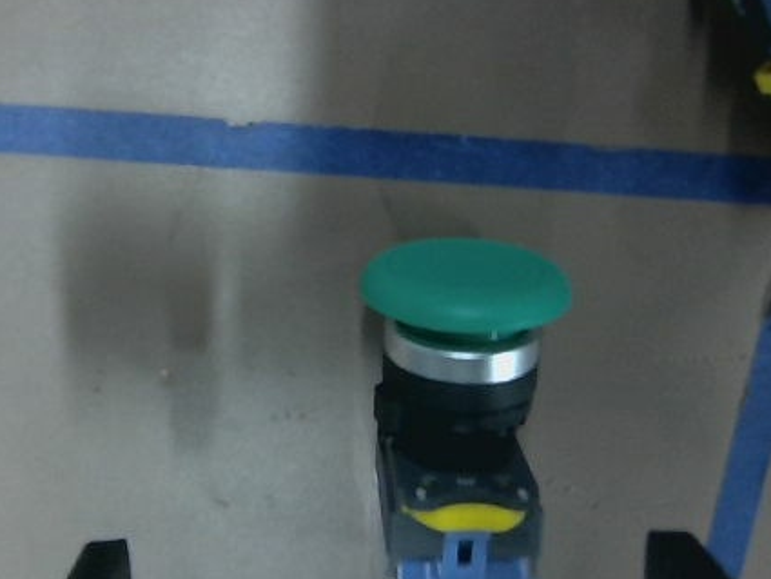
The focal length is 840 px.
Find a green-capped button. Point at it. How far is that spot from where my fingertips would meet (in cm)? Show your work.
Where the fingertips would meet: at (380, 555), depth: about 16.0 cm
Green-capped button: at (478, 287), depth: about 15.2 cm
Ahead = object depth - fingertip depth = 15.2 - 16.0 = -0.8 cm
Right of the fingertips: about 1.7 cm
Down from the fingertips: about -5.1 cm
Total distance = sqrt(ahead^2 + right^2 + down^2) = sqrt((-0.8)^2 + 1.7^2 + (-5.1)^2) = 5.4 cm
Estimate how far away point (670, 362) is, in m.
0.185
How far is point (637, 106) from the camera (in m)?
0.169
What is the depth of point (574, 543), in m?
0.199
